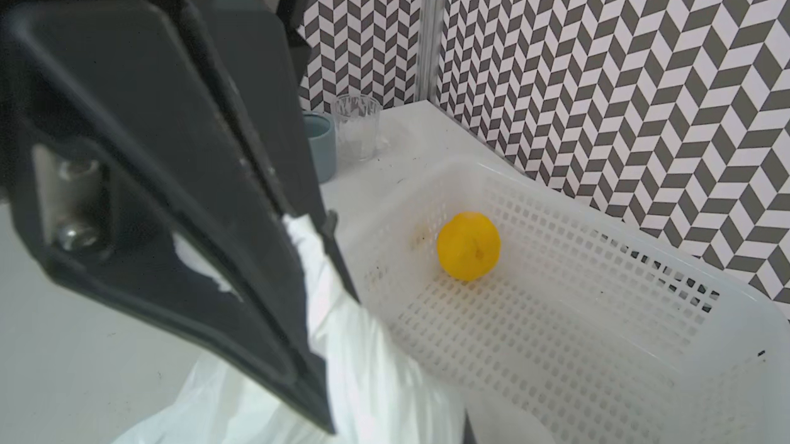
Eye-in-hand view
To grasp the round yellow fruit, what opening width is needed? Around 2.9 inches.
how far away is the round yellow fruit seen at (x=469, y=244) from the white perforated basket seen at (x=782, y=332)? Around 10.8 inches.
